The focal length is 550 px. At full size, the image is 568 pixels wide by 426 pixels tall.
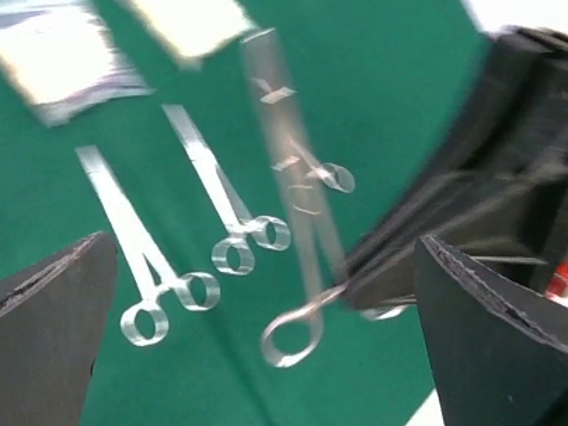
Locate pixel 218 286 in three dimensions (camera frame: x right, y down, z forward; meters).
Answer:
(-0.055, 0.061, 0.463)

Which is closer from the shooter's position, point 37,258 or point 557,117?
point 557,117

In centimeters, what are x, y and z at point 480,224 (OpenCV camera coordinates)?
(7.4, 0.4, 20.7)

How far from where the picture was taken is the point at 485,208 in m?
0.20

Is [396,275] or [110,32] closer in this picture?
[396,275]

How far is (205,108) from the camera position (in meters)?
0.49

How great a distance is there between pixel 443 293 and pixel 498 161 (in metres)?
0.10

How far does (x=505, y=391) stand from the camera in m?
0.09

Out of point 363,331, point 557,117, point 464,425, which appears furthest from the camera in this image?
point 363,331

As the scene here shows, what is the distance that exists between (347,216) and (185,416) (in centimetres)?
23.8

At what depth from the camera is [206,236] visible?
18.45 inches

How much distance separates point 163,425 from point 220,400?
49 mm

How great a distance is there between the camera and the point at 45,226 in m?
0.41

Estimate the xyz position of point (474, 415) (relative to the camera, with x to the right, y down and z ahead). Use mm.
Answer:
(36, 38, 105)

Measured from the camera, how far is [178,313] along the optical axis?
0.44 meters

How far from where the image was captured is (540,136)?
0.19 meters

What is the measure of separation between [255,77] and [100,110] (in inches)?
6.17

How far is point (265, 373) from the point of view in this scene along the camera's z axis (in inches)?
18.44

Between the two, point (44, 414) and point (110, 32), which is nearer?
point (44, 414)

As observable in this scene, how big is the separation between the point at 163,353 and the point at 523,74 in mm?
332

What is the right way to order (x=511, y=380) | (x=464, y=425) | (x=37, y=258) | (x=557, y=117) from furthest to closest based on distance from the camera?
(x=37, y=258) → (x=557, y=117) → (x=464, y=425) → (x=511, y=380)

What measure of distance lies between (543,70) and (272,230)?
12.94 inches

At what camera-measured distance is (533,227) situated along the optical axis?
0.708ft
